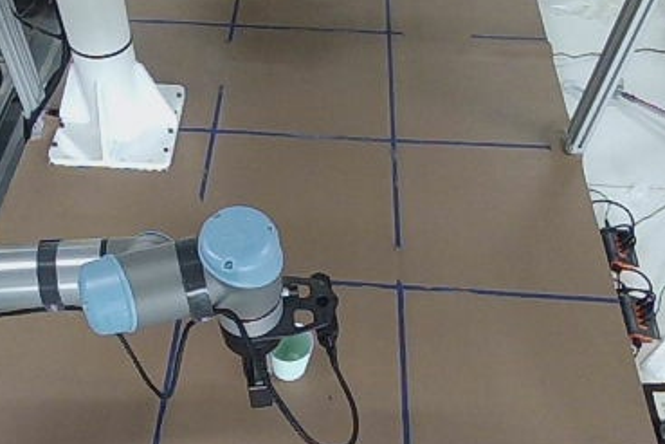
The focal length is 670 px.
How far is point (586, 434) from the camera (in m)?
1.069
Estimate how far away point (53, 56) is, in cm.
135.6
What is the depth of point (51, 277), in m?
0.728
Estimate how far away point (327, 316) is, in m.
0.745
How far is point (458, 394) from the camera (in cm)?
111.3
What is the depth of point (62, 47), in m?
1.324
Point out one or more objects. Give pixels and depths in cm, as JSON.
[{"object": "white pedestal column with base", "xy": [116, 114], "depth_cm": 138.3}]
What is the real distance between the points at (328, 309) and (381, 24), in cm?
122.3
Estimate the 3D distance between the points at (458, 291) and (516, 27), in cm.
87.4
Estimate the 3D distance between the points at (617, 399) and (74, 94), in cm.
120.0
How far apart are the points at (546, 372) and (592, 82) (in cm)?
60.2
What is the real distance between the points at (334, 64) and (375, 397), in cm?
90.5
